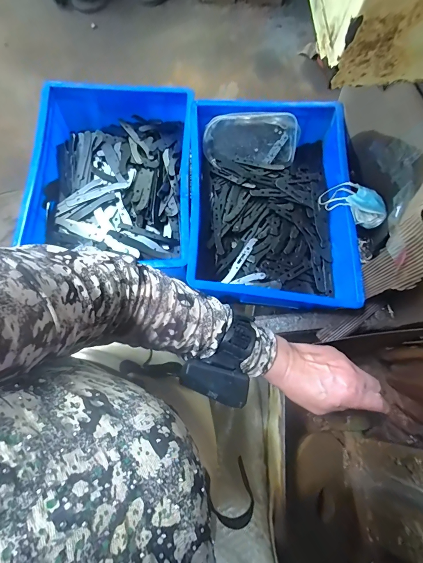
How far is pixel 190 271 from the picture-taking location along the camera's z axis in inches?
20.87

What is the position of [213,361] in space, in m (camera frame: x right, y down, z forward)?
(0.002, 0.084, 0.332)

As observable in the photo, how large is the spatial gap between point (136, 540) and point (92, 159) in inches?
24.89

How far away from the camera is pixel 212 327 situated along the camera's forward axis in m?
0.32

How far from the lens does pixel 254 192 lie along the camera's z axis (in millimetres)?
662

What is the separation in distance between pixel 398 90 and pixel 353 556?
0.70m

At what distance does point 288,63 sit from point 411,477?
1.88m

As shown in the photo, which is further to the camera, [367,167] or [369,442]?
[367,167]

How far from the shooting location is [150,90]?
0.66 m

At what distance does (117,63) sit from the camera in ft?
5.81

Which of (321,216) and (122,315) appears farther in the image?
(321,216)

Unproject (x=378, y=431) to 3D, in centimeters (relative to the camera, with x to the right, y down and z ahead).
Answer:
(30.0, 26.9, 56.6)

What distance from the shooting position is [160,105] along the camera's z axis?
69.9 cm

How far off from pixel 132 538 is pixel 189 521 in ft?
0.13

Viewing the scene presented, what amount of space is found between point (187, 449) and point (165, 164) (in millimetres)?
573

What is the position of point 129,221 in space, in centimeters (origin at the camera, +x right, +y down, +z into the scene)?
(-16.0, -11.6, 60.7)

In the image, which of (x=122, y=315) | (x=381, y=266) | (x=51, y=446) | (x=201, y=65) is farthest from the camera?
(x=201, y=65)

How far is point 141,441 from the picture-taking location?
0.19 m

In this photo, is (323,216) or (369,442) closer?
(369,442)

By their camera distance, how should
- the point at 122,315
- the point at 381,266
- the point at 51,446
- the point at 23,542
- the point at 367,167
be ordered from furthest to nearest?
1. the point at 367,167
2. the point at 381,266
3. the point at 122,315
4. the point at 51,446
5. the point at 23,542

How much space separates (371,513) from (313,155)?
0.70m

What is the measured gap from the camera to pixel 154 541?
16.8cm

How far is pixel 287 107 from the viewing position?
0.64 m
